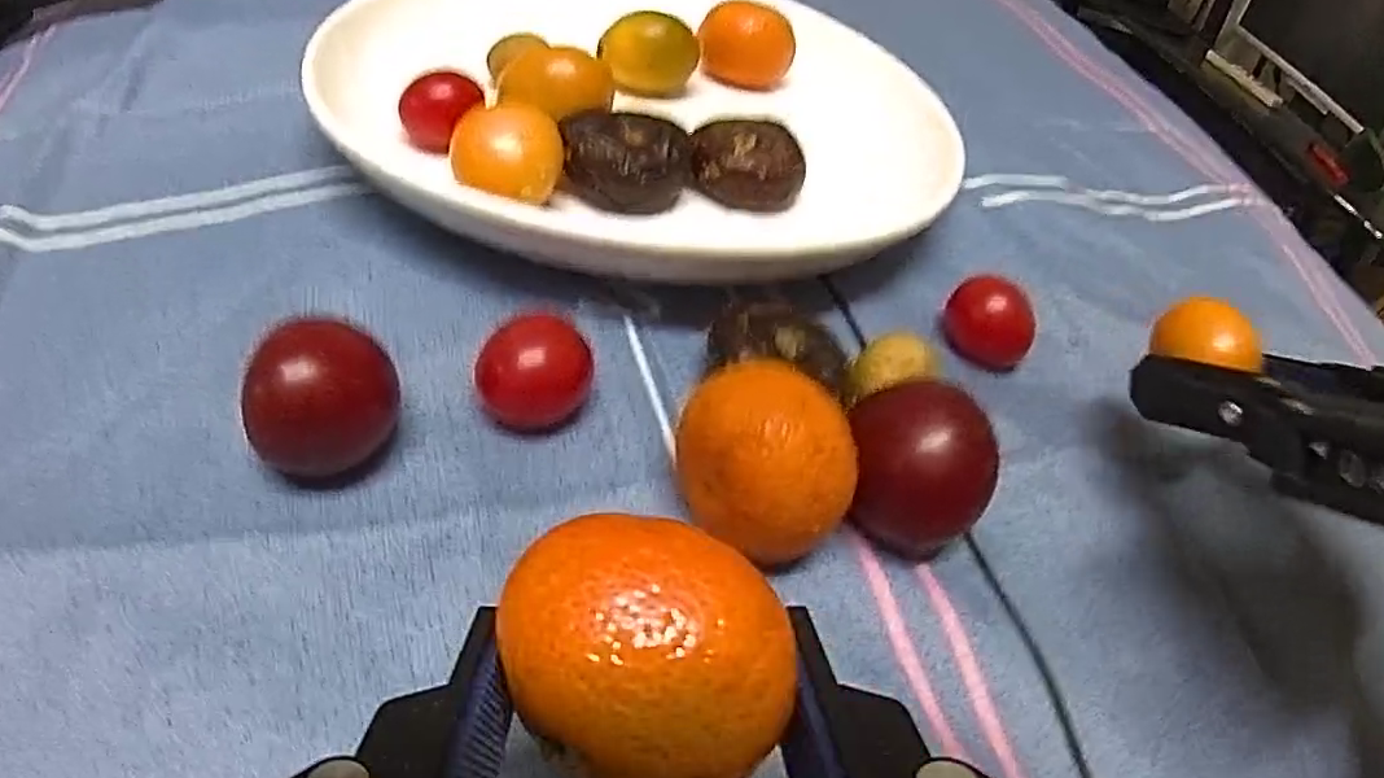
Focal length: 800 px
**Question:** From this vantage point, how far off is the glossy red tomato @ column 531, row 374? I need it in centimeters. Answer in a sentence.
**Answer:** Looking through the camera, the glossy red tomato @ column 531, row 374 is about 19.2cm away.

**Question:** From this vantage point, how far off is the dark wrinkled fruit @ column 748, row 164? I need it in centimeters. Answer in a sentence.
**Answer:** Looking through the camera, the dark wrinkled fruit @ column 748, row 164 is about 25.6cm away.

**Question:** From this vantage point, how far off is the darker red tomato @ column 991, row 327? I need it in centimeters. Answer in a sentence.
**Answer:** Looking through the camera, the darker red tomato @ column 991, row 327 is about 23.4cm away.

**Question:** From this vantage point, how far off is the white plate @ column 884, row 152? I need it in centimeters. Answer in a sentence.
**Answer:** Looking through the camera, the white plate @ column 884, row 152 is about 30.7cm away.

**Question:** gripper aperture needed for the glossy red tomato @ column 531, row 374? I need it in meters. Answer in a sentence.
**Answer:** To grasp the glossy red tomato @ column 531, row 374, the gripper must open about 0.029m.

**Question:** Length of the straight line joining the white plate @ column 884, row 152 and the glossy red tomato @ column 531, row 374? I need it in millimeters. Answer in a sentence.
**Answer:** The Euclidean distance from the white plate @ column 884, row 152 to the glossy red tomato @ column 531, row 374 measures 201mm.

